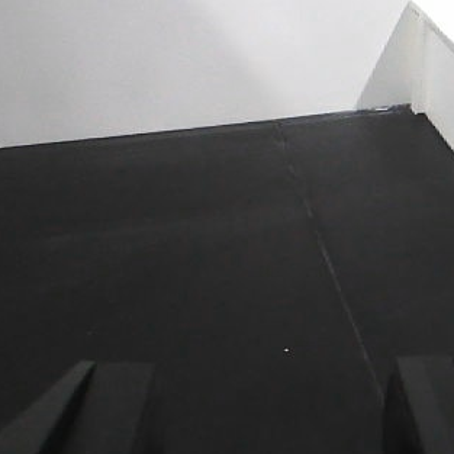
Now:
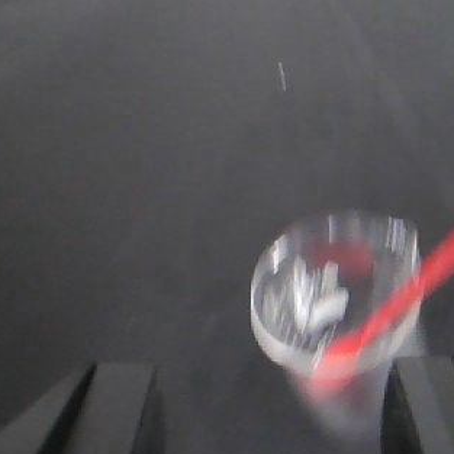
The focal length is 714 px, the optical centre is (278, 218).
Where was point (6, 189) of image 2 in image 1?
[4, 402]
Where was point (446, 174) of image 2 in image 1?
out of view
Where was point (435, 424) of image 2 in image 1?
on the gripper
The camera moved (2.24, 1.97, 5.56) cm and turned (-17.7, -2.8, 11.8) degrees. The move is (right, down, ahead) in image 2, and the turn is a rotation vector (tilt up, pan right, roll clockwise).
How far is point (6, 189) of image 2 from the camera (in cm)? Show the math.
In image 1: (4, 402)
Lens distortion: small
Without the rotation = (4, 402) rotated by (17.7, 2.8, -11.8) degrees = (72, 223)
Parallax in x = 72 - 6 = 66 px
Pixels from centre = 72 - 278 = -206 px
Depth = (focal length * move right - pixels from centre * move ahead) / parallax = (714 * 2.24 - (-206) * 5.56) / 66 = (1599.36 - (-1145.36)) / 66 = 2744.72 / 66 = 41.6 cm
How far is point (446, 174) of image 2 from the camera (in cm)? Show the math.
In image 1: out of view, so can't triangulate
Depth ≈ 34.9 cm
